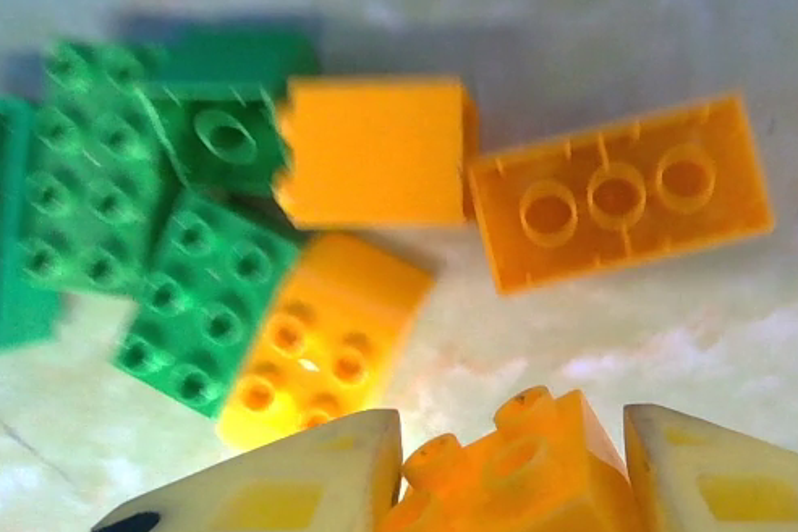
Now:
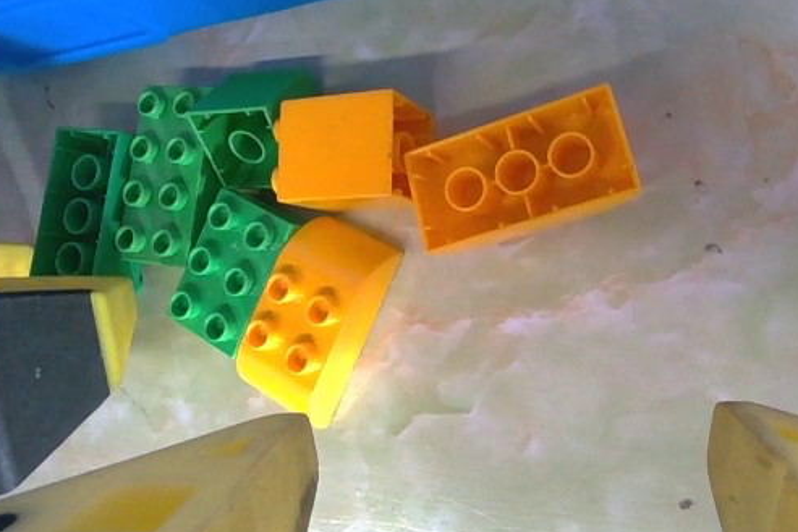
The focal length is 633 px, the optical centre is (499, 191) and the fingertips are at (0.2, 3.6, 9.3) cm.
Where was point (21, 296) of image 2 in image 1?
out of view
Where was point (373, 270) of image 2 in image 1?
[411, 307]
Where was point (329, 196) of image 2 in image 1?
[369, 218]
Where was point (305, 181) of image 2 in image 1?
[334, 197]
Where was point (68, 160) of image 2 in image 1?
out of view
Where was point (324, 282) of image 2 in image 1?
[350, 326]
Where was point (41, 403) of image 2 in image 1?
out of view
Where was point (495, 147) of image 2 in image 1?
[585, 163]
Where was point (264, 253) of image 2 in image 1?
[262, 285]
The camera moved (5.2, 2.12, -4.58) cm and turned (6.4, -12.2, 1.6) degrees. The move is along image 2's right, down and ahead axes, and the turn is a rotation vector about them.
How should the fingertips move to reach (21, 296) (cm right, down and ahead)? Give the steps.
Match in image 1: out of view, so can't triangulate
Depth by eye ~ 17.1 cm
Right of the camera ~ -13.1 cm
Down from the camera ~ 2.9 cm
From the fingertips = (right, down, depth) - fingertips = (-13.1, 2.9, 17.1) - (0.2, 3.6, 9.3) = (-13.3, -0.7, 7.8) cm
Would closing now pinch that exact spot? no
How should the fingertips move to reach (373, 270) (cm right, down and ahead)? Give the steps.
Match in image 1: (411, 307)
Lens distortion: small
With the camera's turn undone = (411, 307) rotated by (-6.4, 12.2, -1.6) degrees = (550, 382)
Shift in x = 550 - 373 = 177 px
Pixels from centre = 550 - 499 = 51 px
Depth = (focal length * move right - pixels from centre * move ahead) / shift = (633 * 5.2 - 51 * (-4.58)) / 177 = (3291.6 - (-233.58)) / 177 = 3525.18 / 177 = 19.9 cm
Right of the camera = (x - centre x) * depth / focal length = (373 - 499) * 19.9 / 633 = -4.0 cm
Down from the camera = (y - centre y) * depth / focal length = (270 - 191) * 19.9 / 633 = 2.5 cm
From the fingertips = (right, down, depth) - fingertips = (-4.0, 2.5, 19.9) - (0.2, 3.6, 9.3) = (-4.2, -1.1, 10.6) cm
Would closing now pinch that exact spot? no
